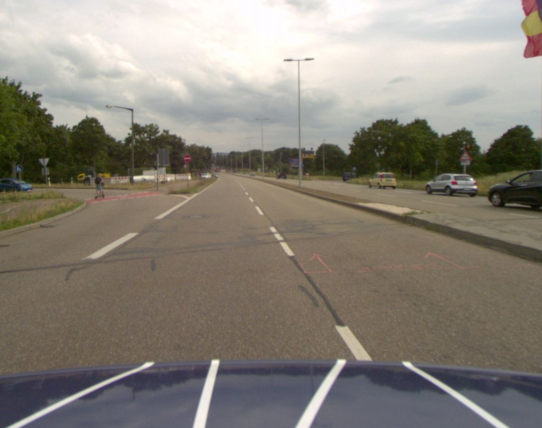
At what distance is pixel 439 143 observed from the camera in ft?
268

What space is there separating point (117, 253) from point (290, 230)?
4.05m

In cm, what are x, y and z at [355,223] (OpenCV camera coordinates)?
(208, 21, 1034)

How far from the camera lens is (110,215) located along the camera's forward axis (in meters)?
14.6

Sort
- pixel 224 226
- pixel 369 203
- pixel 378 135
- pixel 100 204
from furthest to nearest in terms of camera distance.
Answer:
pixel 378 135, pixel 100 204, pixel 369 203, pixel 224 226

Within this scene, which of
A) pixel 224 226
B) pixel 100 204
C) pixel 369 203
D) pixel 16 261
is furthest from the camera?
pixel 100 204

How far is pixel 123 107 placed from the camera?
33.4 metres

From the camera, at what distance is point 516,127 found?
86530 millimetres

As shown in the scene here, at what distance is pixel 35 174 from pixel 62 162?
7.55m

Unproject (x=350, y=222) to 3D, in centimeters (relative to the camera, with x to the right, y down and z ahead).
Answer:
(201, 18, 1059)

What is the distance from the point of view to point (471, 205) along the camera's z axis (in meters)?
16.3

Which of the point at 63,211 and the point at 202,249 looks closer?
the point at 202,249

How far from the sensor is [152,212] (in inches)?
611

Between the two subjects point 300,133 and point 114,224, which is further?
point 300,133

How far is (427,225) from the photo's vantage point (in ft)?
31.2

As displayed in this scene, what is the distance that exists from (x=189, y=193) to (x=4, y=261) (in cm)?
2031

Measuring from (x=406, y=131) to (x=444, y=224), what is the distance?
235ft

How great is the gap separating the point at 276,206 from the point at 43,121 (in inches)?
1738

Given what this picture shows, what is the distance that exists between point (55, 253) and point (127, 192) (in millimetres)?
24056

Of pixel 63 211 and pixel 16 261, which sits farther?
pixel 63 211

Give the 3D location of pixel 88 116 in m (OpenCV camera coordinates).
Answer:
(-33.18, -17.42, 61.51)

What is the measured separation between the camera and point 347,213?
12.3 metres

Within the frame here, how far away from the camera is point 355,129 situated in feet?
255
